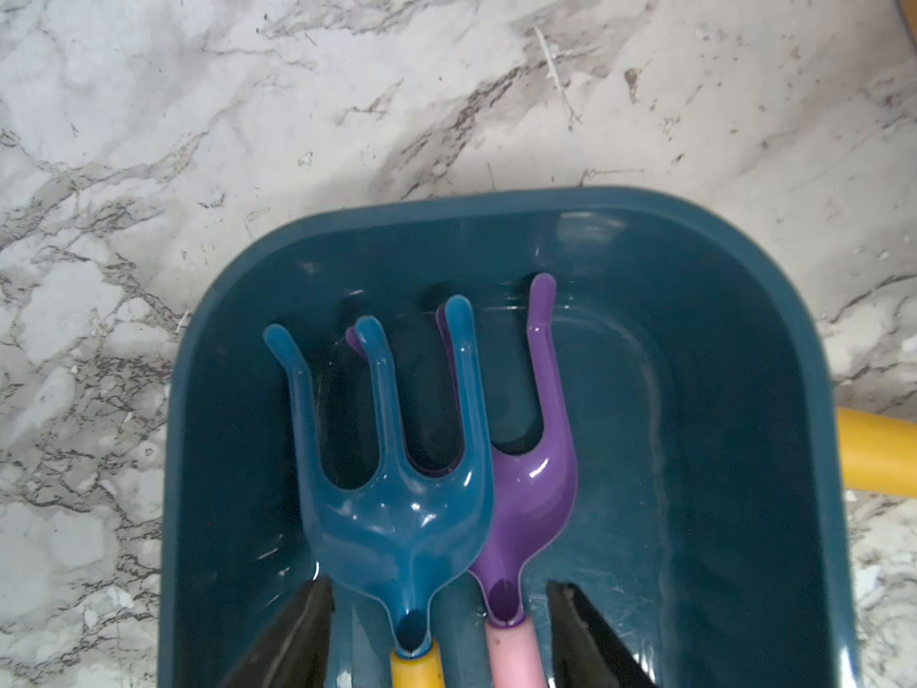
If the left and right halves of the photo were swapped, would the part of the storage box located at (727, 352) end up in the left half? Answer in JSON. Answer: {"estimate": "yes"}
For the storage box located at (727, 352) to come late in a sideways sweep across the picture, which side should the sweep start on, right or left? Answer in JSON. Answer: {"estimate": "left"}
